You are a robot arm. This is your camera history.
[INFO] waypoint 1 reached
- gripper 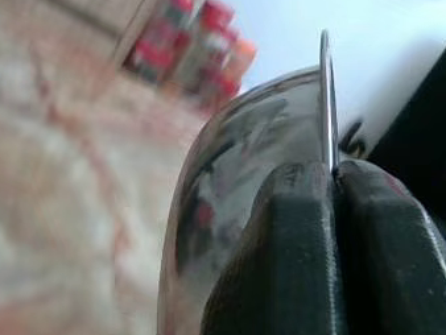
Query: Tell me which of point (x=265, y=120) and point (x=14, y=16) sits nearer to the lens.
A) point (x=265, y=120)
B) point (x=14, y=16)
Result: A)
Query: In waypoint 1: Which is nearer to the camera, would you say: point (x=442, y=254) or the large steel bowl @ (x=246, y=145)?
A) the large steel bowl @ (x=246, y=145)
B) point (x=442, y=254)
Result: B)
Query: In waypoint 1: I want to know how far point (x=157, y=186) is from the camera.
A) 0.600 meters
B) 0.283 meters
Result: A)
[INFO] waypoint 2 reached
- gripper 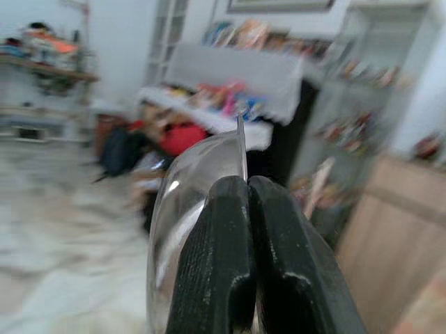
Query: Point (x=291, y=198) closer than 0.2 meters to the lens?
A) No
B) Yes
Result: B)
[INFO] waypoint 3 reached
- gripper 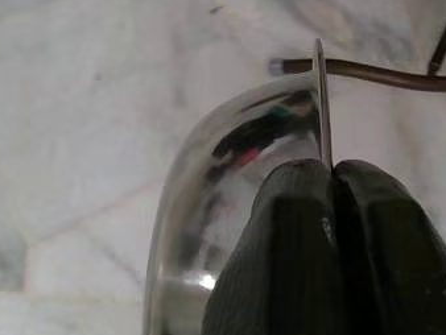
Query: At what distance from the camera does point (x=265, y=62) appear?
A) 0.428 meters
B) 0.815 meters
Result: B)
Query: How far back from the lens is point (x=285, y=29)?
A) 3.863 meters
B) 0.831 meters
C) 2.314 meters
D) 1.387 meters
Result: B)
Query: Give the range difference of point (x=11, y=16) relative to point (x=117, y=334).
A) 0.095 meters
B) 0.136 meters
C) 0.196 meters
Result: B)
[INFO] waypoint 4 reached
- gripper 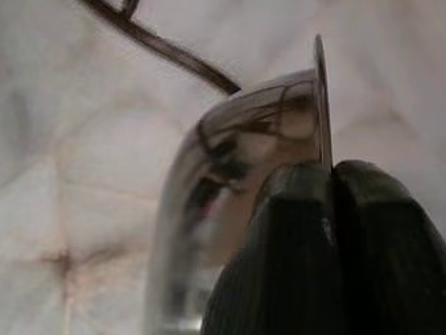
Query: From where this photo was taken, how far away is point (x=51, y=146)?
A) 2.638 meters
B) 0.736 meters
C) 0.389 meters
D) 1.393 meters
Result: B)
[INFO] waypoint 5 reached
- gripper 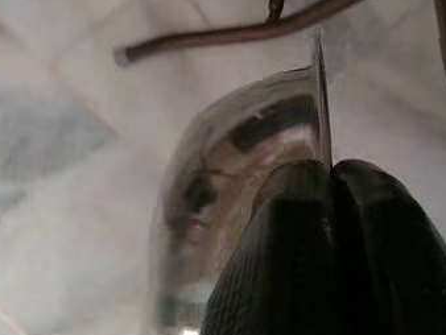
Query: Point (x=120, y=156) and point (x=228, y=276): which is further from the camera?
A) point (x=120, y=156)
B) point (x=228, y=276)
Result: A)
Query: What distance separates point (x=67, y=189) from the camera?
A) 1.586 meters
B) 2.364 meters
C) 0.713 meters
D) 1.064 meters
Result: C)
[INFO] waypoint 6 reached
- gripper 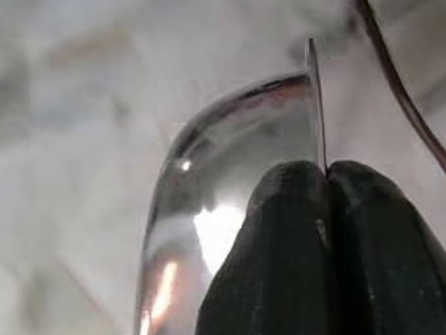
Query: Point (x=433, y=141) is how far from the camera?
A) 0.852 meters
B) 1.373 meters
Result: A)
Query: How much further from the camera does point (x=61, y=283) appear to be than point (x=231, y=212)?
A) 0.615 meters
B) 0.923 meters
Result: B)
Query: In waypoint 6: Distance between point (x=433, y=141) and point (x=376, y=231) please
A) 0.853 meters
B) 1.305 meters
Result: A)
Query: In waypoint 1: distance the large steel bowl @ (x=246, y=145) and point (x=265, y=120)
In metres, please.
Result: 0.009 meters
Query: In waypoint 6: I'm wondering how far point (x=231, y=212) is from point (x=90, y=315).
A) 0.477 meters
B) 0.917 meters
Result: B)
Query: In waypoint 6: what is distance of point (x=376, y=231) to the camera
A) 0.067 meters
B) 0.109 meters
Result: A)
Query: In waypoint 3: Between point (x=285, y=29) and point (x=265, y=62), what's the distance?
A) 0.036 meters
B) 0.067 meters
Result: B)
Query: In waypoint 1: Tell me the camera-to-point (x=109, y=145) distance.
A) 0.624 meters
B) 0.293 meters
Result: A)
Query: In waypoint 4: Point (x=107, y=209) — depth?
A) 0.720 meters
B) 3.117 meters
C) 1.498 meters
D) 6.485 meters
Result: A)
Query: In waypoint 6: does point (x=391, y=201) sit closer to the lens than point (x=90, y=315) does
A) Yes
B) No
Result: A)
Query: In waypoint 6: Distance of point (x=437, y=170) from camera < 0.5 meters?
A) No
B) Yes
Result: A)
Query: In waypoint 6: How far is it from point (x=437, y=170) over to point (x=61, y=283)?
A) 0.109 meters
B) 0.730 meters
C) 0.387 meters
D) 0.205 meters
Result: B)
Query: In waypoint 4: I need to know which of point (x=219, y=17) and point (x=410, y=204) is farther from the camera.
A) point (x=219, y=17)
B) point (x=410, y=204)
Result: A)
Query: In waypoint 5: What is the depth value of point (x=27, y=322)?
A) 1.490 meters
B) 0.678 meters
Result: B)
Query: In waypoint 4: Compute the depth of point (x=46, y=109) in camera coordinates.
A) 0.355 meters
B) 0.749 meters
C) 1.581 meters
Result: B)
